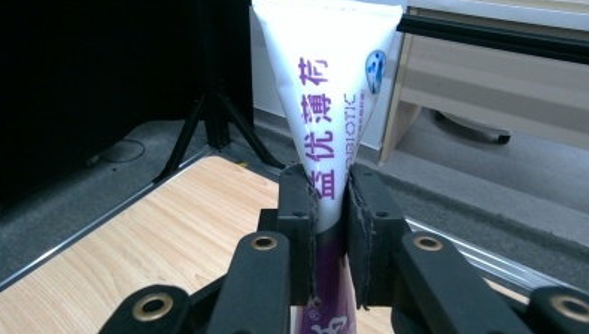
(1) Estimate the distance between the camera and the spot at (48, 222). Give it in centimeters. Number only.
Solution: 126
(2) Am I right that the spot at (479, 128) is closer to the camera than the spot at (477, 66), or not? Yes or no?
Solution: No.
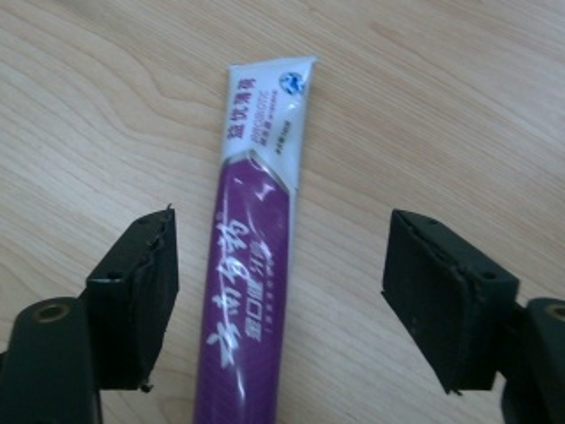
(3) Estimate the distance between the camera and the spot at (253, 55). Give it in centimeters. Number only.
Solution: 21
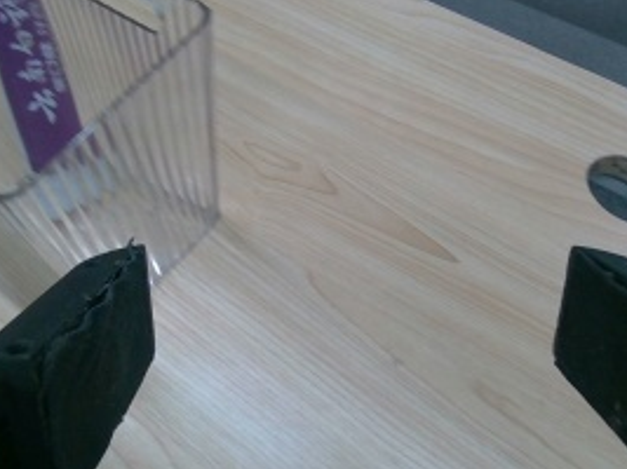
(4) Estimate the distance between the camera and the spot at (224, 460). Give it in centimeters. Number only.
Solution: 20
